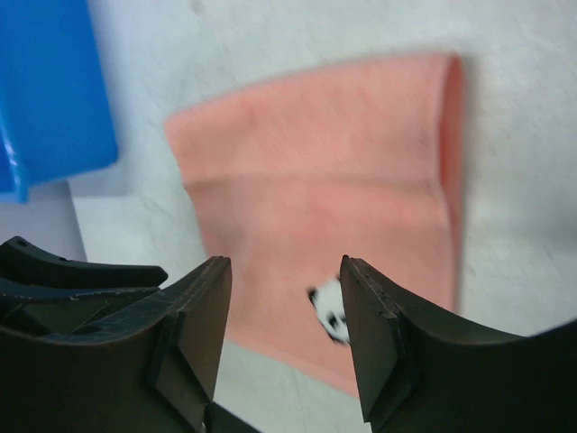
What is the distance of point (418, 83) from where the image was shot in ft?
0.66

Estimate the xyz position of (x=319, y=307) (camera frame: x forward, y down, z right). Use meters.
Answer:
(0.282, 0.073, 0.026)

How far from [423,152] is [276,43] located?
0.14 m

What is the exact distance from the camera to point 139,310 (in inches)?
3.50

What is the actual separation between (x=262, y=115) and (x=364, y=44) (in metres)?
0.10

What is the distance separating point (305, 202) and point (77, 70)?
35.0 centimetres

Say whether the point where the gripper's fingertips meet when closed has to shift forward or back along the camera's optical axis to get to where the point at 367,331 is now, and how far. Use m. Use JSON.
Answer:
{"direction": "back", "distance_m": 0.036}

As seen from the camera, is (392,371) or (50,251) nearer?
(392,371)

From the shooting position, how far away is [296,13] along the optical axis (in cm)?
24.9

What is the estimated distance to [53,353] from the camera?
48 millimetres

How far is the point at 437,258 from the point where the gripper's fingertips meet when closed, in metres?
0.11

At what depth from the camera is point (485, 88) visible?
7.07 inches

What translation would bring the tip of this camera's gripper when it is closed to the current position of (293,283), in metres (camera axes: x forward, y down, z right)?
(0.149, 0.039, 0.009)

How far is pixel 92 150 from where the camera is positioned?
44.3 centimetres

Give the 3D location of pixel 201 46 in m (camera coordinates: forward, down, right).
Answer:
(0.328, -0.157, -0.079)

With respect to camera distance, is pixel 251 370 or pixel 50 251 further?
pixel 50 251

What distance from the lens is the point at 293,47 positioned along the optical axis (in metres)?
0.26

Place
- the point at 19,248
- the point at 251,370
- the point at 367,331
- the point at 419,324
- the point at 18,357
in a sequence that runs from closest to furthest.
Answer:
1. the point at 18,357
2. the point at 419,324
3. the point at 367,331
4. the point at 19,248
5. the point at 251,370

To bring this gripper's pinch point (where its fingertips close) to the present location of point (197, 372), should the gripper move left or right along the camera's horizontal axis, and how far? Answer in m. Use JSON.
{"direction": "left", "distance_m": 0.023}

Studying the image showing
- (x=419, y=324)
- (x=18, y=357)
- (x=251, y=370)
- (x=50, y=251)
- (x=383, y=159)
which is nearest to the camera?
(x=18, y=357)

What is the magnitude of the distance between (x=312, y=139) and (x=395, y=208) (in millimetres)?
80

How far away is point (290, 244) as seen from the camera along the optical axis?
293 mm

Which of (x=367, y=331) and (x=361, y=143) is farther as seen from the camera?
(x=361, y=143)

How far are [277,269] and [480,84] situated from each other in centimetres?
20.3

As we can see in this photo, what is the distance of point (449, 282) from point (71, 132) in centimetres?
43.5

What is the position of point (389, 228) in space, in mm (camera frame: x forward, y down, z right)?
(230, 9, 66)

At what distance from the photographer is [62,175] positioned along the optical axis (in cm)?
41.4
